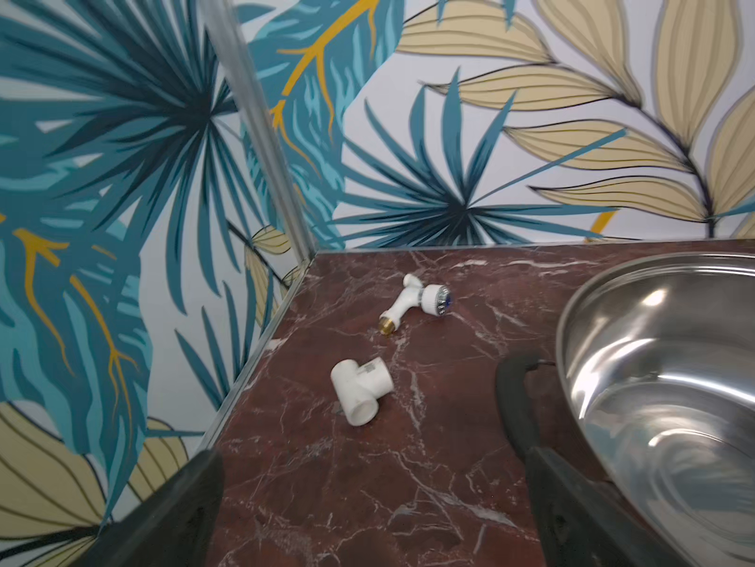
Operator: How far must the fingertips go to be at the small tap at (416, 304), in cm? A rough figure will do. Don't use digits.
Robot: thirty-five centimetres
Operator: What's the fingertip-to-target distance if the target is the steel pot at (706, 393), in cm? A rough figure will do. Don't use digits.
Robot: thirty-seven centimetres
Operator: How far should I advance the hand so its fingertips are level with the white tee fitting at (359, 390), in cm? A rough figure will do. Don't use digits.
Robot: nineteen centimetres
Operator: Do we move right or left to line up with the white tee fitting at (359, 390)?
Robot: left
